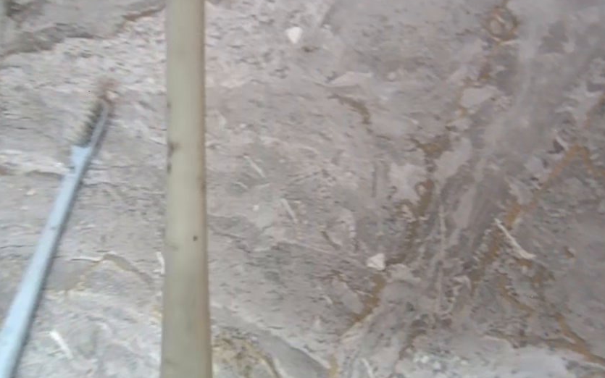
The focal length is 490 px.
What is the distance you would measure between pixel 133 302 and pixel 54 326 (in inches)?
1.48

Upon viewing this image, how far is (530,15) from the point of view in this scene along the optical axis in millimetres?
201

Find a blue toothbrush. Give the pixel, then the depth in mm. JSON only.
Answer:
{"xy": [20, 315], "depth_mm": 183}

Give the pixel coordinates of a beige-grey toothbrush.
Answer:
[185,171]

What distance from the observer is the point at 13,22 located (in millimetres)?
200

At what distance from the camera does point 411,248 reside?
0.193 meters

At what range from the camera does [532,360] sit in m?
0.190

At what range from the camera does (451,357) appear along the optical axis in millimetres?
189

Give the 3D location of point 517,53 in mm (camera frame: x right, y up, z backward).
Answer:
(73, 44, -200)

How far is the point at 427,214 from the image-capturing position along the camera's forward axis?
19.4cm

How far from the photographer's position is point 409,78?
19.9 centimetres

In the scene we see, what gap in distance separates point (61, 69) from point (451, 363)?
19.1 centimetres

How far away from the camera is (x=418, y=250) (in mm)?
193

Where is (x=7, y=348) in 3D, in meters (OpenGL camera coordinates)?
(-0.125, -0.063, -0.180)

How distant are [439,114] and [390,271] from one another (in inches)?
2.25

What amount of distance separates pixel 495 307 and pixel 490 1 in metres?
0.103
